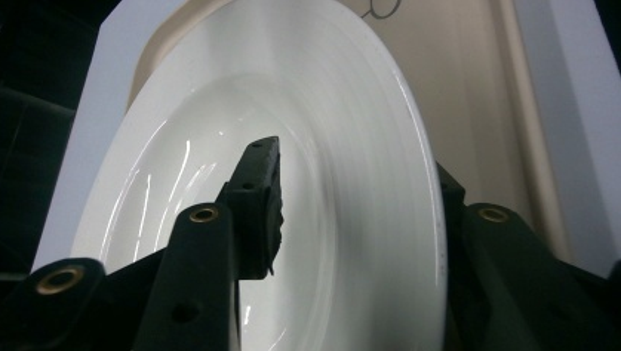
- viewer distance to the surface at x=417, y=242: 6.0 centimetres
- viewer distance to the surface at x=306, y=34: 9.9 centimetres
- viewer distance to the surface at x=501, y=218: 7.0 centimetres
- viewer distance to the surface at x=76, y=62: 149.0 centimetres
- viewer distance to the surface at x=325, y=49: 9.9 centimetres
